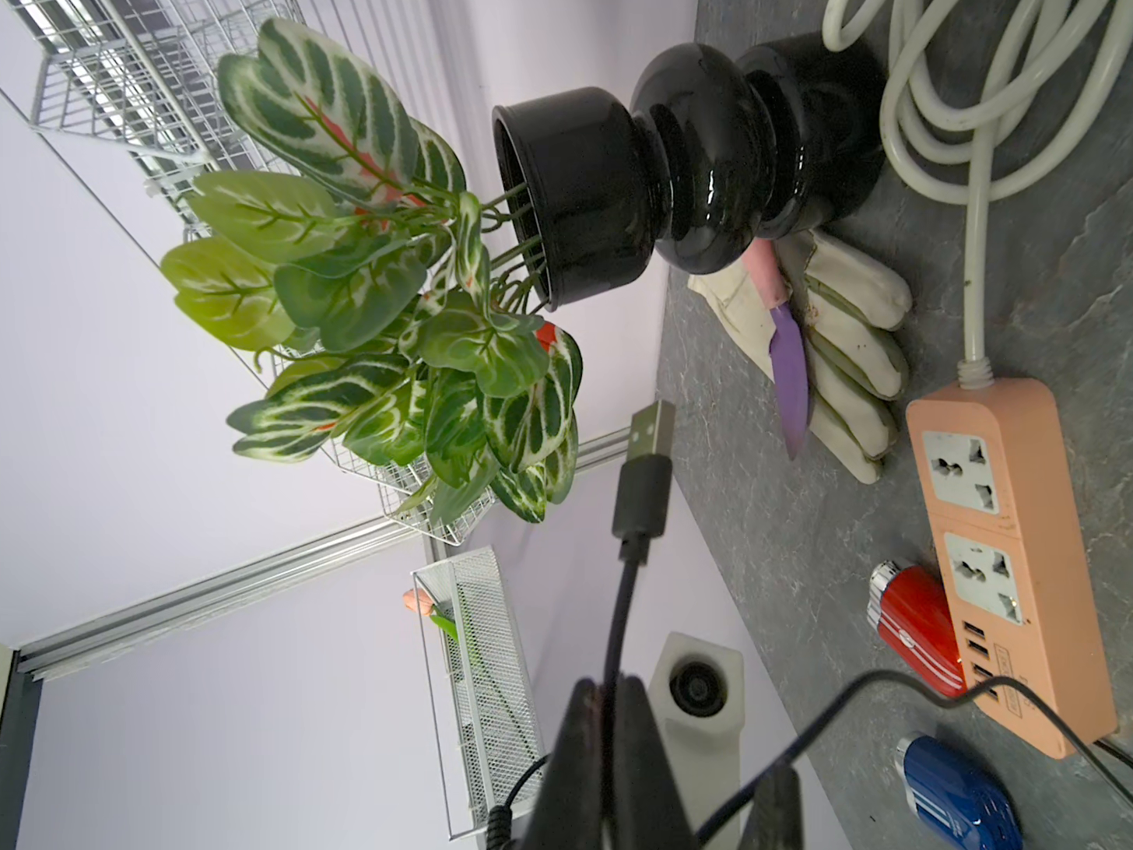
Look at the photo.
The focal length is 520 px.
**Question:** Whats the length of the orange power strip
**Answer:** 133 mm.

